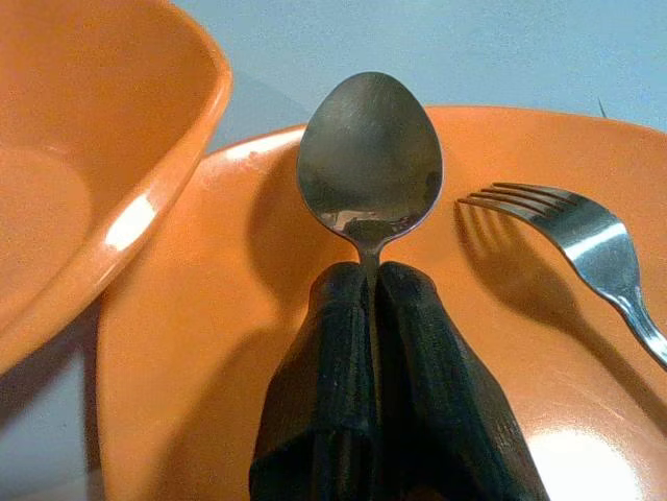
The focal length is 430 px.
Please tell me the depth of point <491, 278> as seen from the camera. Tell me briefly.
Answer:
In camera coordinates, point <491, 278> has a depth of 5.3 inches.
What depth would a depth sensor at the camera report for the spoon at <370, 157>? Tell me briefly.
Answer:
The spoon at <370, 157> is at a depth of 5.0 inches.
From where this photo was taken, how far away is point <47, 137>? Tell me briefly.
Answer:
The distance between the lens and point <47, 137> is 6.0 inches.
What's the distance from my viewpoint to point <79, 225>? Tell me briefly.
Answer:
The range from the camera to point <79, 225> is 5.4 inches.
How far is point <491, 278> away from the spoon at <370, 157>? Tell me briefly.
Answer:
Going straight from point <491, 278> to the spoon at <370, 157> covers 2.1 inches.
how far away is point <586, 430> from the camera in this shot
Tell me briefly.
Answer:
The distance from the camera to point <586, 430> is 4.3 inches.
